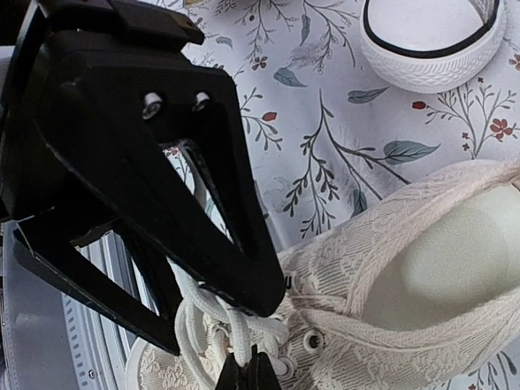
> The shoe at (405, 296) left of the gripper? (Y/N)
N
